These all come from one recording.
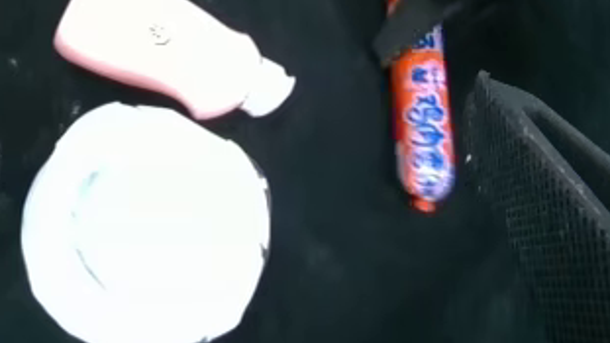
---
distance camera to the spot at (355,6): 0.39 m
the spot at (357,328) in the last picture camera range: 0.32 m
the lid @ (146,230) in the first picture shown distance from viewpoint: 0.25 m
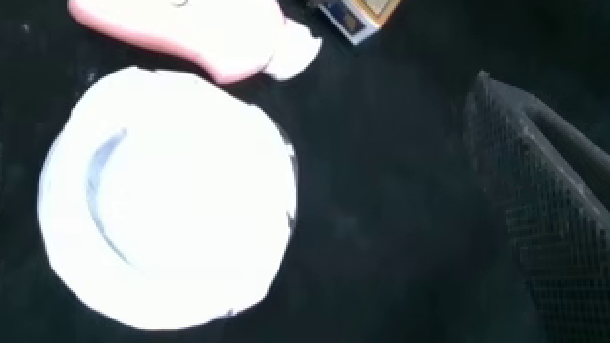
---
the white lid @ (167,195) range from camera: 0.24 m
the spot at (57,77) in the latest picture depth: 0.26 m
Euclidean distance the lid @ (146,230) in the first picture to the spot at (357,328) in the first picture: 0.12 m
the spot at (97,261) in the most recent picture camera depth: 0.23 m
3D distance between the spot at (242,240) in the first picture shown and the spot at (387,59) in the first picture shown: 0.15 m
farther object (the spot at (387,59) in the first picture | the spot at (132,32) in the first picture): The spot at (387,59) in the first picture
